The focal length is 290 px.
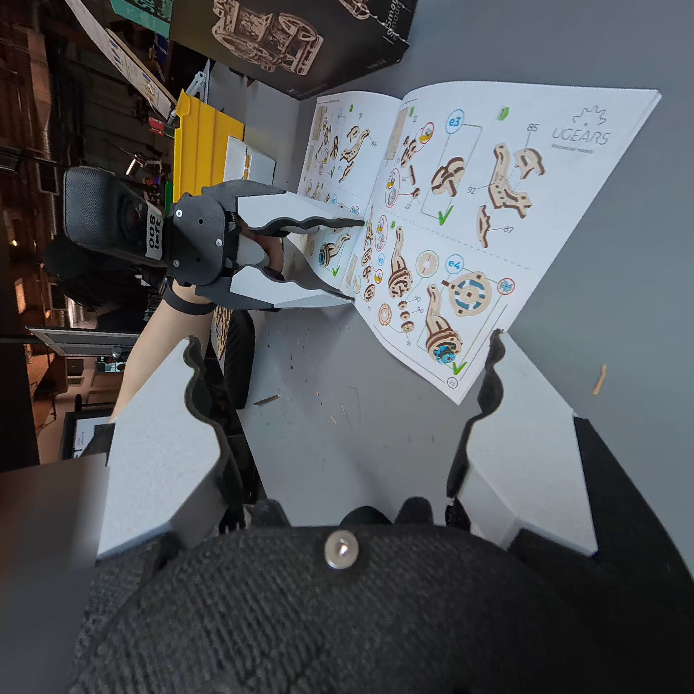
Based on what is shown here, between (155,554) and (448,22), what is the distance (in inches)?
10.67

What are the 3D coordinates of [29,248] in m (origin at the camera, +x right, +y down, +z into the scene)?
(-5.329, -1.659, 4.886)

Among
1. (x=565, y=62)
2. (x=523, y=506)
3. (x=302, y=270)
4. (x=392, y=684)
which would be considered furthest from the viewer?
(x=302, y=270)

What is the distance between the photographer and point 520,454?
0.071 meters

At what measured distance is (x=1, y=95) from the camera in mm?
4181

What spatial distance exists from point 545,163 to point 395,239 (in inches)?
3.49

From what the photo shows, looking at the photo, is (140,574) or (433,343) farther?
(433,343)

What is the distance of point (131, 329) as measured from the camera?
1.083 meters

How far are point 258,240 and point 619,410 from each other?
0.279 meters

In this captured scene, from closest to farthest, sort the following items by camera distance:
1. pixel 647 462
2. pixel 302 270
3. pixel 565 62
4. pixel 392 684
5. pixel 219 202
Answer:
pixel 392 684 < pixel 647 462 < pixel 565 62 < pixel 219 202 < pixel 302 270

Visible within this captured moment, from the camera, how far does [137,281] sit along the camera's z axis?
3.510 ft

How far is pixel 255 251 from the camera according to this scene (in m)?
0.263

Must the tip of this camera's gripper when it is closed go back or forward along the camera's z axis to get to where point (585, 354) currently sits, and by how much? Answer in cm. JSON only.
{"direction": "back", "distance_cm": 3.8}

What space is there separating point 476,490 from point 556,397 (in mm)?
44

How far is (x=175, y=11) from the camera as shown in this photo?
0.215m

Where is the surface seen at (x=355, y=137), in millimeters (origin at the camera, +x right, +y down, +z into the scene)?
(6, -167, 232)

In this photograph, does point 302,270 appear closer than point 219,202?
No

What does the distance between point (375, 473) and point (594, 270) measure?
18.4 centimetres

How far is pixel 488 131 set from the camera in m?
0.146

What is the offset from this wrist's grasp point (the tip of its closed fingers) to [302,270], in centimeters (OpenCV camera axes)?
(-4.9, -7.2, 17.4)

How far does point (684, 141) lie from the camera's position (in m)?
0.094

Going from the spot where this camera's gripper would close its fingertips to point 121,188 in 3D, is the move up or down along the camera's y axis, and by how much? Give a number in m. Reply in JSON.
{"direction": "up", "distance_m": 0.080}

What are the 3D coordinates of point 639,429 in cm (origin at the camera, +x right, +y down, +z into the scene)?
(10.3, 2.9, 10.2)

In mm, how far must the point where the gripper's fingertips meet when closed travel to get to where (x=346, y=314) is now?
106

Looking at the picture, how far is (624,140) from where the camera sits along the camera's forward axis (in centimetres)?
10.5

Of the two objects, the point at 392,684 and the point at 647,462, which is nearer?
the point at 392,684

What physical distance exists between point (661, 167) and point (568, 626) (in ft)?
0.448
